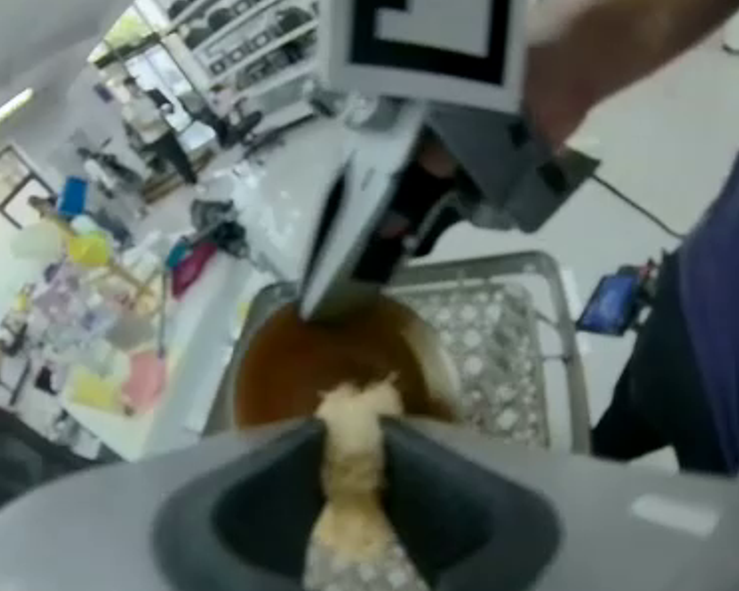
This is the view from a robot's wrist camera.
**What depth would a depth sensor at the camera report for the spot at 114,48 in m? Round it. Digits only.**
2.5

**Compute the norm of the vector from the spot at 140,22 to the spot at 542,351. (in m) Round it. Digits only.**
5.3

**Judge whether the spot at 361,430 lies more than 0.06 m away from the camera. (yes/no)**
Yes.

